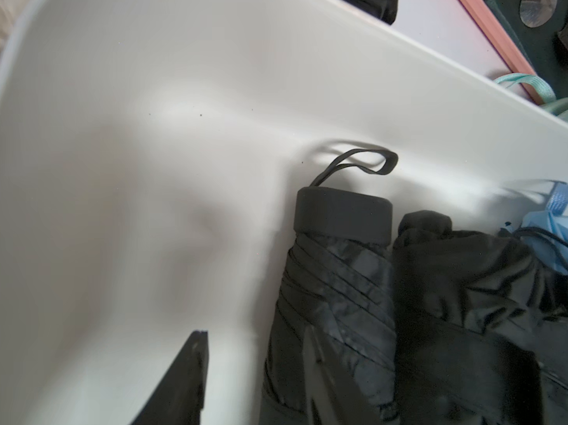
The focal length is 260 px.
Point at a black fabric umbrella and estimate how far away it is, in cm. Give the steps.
Location: (335, 285)
Edge pixels: (279, 289), (391, 289)
Apparent size = 391 - 279 = 112 px
Real size ≈ 5.5 cm
Distance = focal length · real size / apparent size = 260 · 5.5 / 112 = 12.8 cm
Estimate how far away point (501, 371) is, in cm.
11.4
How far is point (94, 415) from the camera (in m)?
0.117
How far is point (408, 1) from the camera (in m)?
0.214
